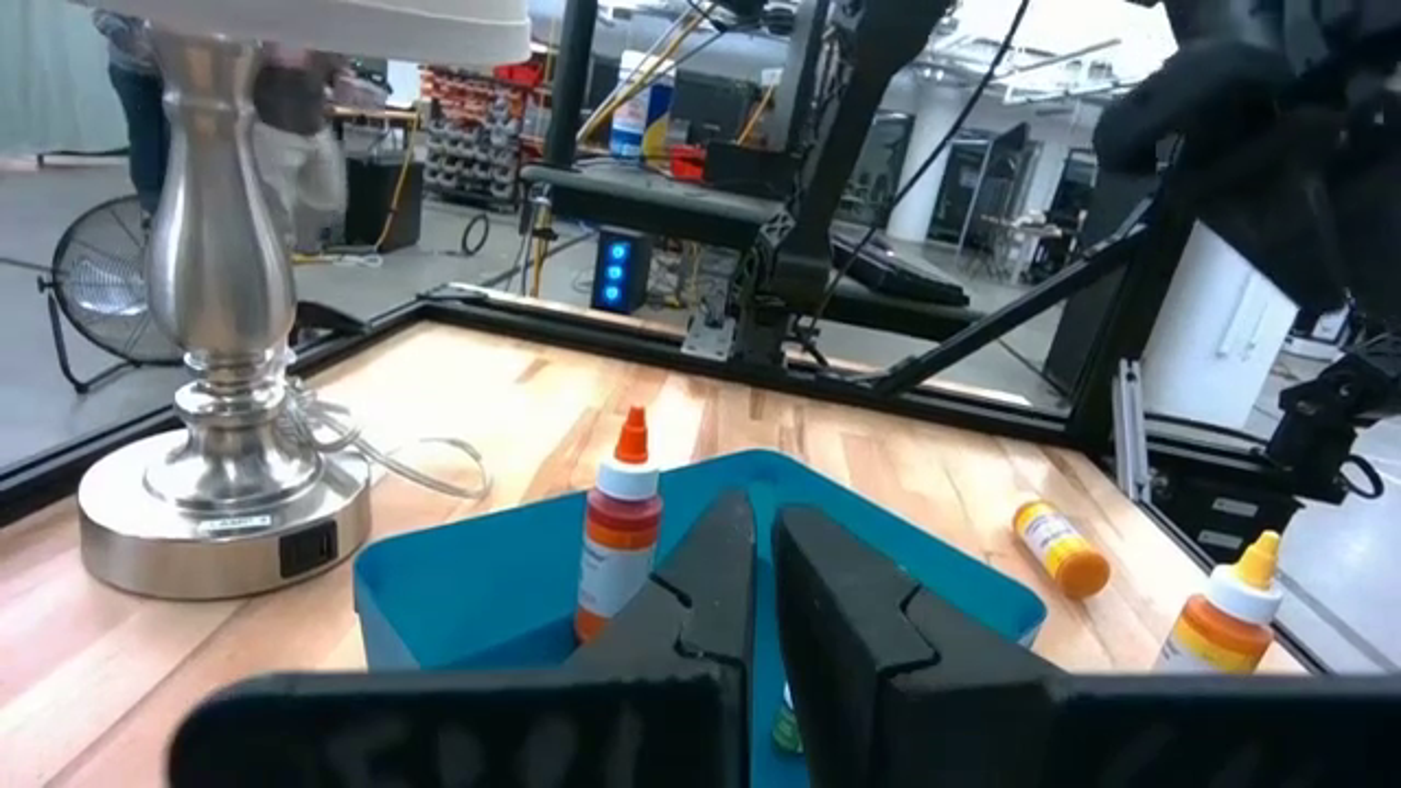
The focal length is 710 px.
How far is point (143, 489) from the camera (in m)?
0.383
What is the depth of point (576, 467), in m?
0.614
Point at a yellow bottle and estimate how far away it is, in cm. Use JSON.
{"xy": [1078, 568], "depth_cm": 52.3}
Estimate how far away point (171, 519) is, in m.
0.365
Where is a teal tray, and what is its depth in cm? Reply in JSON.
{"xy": [434, 576], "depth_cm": 31.6}
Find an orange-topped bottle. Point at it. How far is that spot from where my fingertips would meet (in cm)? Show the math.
Where the fingertips would meet: pixel (772, 525), depth ≈ 11.0 cm
Orange-topped bottle: pixel (624, 502), depth ≈ 32.3 cm
Forward = object depth - fingertip depth = 32.3 - 11.0 = 21.3 cm
Right of the fingertips ≈ -4.7 cm
Down from the fingertips ≈ 2.7 cm
Distance = √(forward² + right² + down²) = √(21.3² + (-4.7)² + 2.7²) = 22.0 cm
